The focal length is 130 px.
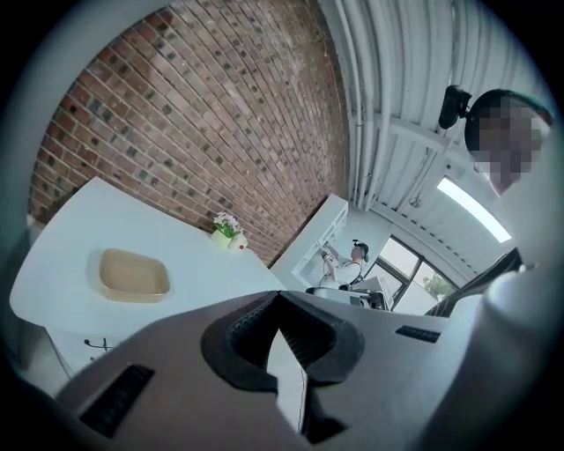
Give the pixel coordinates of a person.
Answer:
(352, 260)

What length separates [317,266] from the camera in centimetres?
222.6

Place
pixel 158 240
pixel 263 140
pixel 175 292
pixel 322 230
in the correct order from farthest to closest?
pixel 322 230
pixel 263 140
pixel 158 240
pixel 175 292

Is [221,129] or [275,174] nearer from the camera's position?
[221,129]

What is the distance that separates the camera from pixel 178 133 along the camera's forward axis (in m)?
0.423

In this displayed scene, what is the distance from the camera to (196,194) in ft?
2.088

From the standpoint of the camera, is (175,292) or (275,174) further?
(275,174)

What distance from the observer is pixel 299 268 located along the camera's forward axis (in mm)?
1615

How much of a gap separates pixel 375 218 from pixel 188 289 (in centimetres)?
313.1

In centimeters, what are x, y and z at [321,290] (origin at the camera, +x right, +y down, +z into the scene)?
(5.1, 8.1, 15.2)

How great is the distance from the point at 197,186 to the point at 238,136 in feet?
1.120

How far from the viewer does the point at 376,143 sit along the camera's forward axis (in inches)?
48.47

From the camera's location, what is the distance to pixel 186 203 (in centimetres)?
61.8

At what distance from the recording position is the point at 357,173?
1804 mm

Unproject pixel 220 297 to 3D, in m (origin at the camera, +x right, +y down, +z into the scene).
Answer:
(-0.223, 0.270, 0.437)

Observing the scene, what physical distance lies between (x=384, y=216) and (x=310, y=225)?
193.4cm

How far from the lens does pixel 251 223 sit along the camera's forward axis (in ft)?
3.460

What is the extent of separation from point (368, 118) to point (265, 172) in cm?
122.9
